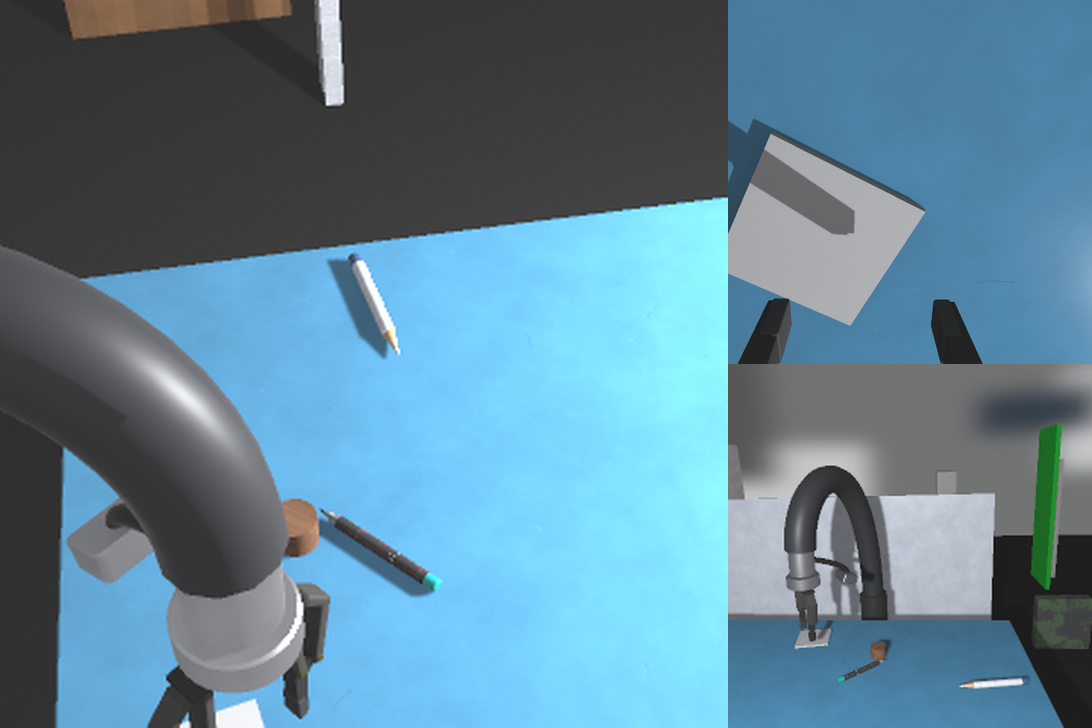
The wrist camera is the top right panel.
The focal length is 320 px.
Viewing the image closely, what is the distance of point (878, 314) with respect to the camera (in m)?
0.181

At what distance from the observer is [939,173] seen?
0.508 feet

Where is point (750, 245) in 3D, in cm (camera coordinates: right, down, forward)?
(-8.1, 3.2, 15.3)

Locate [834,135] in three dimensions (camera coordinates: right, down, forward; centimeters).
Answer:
(-3.5, -2.1, 14.3)

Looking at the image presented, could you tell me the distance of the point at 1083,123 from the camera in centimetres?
15.4

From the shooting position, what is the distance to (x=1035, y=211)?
0.167 metres

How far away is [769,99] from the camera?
0.134 meters

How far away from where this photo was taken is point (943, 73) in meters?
0.139

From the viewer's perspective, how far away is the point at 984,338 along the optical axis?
0.194m

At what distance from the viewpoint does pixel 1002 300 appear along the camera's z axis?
0.607 feet

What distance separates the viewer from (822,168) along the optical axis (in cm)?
14.3
